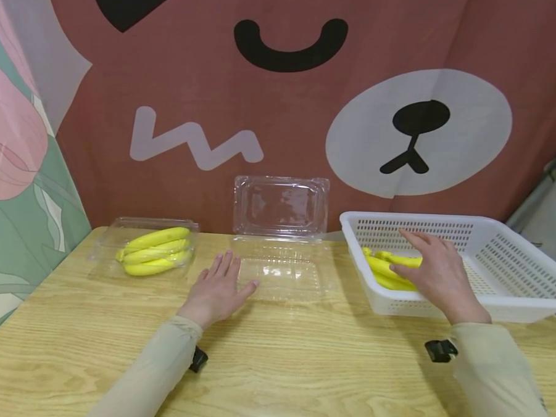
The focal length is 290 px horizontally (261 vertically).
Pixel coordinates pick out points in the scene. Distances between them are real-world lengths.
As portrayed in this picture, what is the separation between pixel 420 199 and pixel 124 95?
2.203ft

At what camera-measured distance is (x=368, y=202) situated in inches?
27.10

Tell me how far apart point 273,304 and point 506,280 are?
0.466 m

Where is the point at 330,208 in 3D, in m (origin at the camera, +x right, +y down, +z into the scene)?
(0.114, 0.000, 0.674)

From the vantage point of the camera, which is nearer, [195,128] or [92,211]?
[195,128]

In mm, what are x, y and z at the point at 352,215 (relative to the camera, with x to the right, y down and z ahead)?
(165, 18, 685)

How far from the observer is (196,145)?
59.4 centimetres

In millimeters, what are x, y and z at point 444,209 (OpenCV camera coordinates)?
(361, 2, 700)

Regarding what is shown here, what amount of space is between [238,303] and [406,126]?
47.6 centimetres

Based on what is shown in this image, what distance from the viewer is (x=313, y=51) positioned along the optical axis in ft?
1.656

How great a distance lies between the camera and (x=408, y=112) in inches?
22.77

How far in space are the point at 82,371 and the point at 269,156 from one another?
53.3cm

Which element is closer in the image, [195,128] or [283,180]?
[195,128]

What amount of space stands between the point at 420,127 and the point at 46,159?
74.2cm

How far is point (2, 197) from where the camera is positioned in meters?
0.445

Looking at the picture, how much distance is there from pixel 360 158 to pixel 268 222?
0.253 meters

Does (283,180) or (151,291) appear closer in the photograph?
(151,291)

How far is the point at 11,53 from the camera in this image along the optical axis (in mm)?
454

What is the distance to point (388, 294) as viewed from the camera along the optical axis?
503 millimetres

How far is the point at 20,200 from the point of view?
480mm

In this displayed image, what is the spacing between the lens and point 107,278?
1.913 feet
